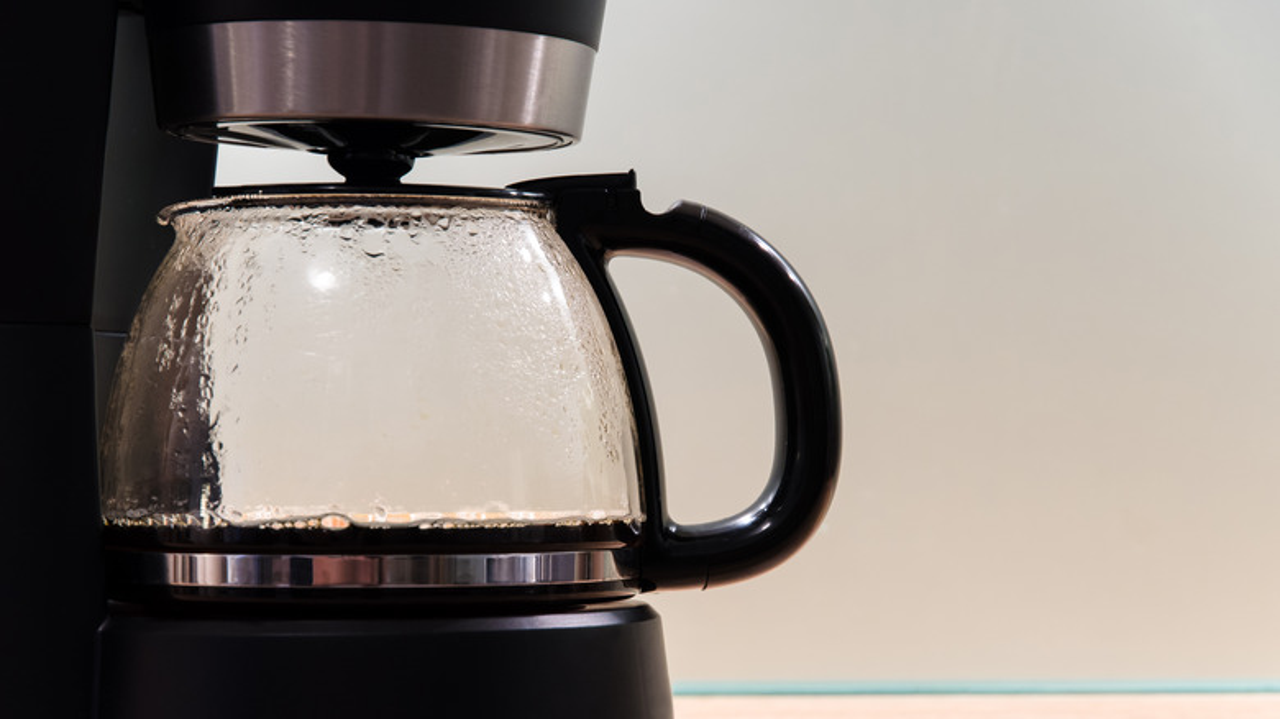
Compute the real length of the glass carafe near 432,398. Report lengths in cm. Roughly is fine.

19

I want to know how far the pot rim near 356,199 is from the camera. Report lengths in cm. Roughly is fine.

63

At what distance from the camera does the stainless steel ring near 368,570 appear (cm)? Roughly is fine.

60

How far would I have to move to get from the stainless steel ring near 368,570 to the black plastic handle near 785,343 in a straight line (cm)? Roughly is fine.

14

